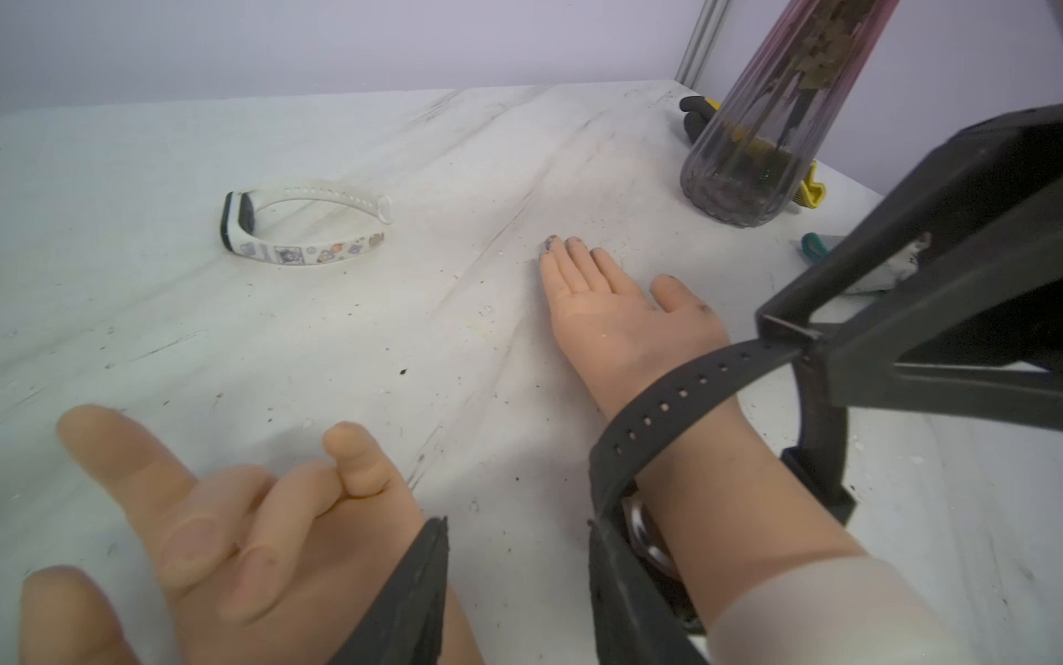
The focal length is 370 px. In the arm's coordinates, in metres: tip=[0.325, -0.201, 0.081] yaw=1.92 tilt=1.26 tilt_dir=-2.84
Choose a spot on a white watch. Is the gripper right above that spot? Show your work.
White watch: pixel (249, 201)
Going straight down, the gripper lands at: (497, 599)
Error right in the image ≈ -0.176 m
Error up in the image ≈ 0.197 m
Image right, in the arm's axes = (cos(yaw), sin(yaw)) = (cos(1.92), sin(1.92)) = (-0.342, 0.940)
Image up, in the arm's axes = (-sin(yaw), cos(yaw)) = (-0.940, -0.342)
Move = error right × image right + error up × image up = -0.176 × (-0.342, 0.940) + 0.197 × (-0.940, -0.342) = (-0.125, -0.233) m
Target = tip + move = (0.325, -0.201) + (-0.125, -0.233) = (0.200, -0.434) m
Distance to move = √((-0.125)² + (-0.233)²) = 0.264 m
Lined up (within 0.02 m)? 0.264 ≥ 0.02, so no
